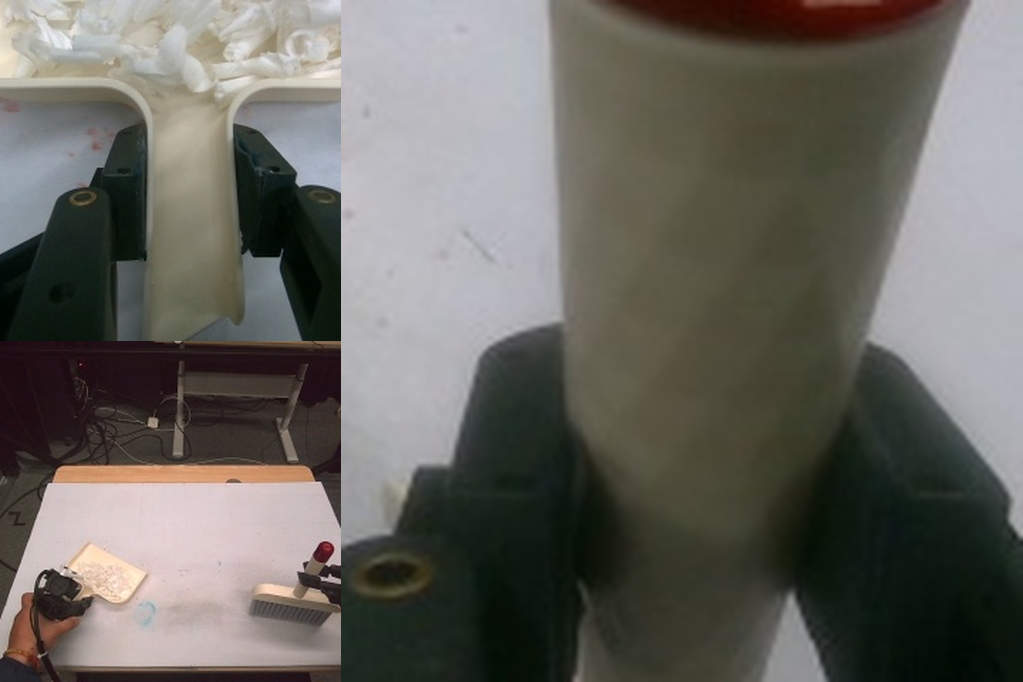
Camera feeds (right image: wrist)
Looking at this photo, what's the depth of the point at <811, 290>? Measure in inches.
Roughly 2.8 in from the viewpoint.
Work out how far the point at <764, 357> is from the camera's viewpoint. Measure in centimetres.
I'd estimate 7.4 cm.
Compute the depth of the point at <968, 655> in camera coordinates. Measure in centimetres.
I'd estimate 7.8 cm.
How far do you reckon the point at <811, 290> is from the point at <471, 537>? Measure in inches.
I'd say 1.2 in.
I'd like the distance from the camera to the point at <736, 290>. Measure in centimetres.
7.0 cm, roughly.
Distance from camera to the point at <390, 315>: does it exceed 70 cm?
no
